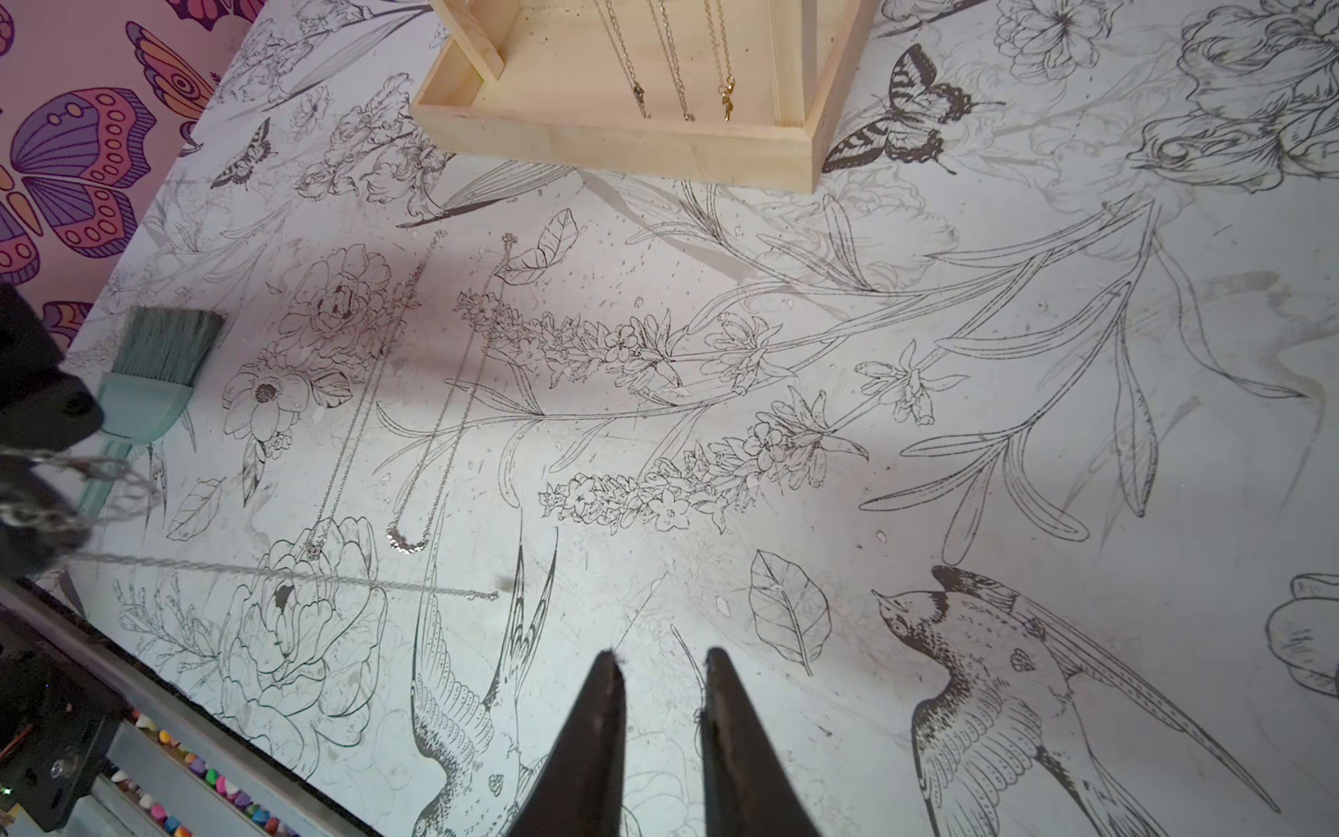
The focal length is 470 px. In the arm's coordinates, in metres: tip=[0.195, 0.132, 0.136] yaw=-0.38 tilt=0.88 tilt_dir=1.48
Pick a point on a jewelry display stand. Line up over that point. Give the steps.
Jewelry display stand: pixel (523, 94)
Where the gripper would land: (754, 638)
Offset right in the image ≈ -0.156 m
Offset up in the image ≈ 0.363 m
Image right, in the arm's axes = (cos(yaw), sin(yaw)) = (cos(-0.38), sin(-0.38)) = (0.929, -0.371)
Image up, in the arm's axes = (-sin(yaw), cos(yaw)) = (0.371, 0.929)
Move = offset right · image right + offset up · image up = -0.156 · (0.929, -0.371) + 0.363 · (0.371, 0.929) = (-0.010, 0.395) m
Target = tip + move = (0.195, 0.132) + (-0.010, 0.395) = (0.185, 0.527) m
Distance to move = √((-0.010)² + 0.395²) = 0.395 m
Lined up before the move (within 0.02 m)? 0.395 ≥ 0.02, so no
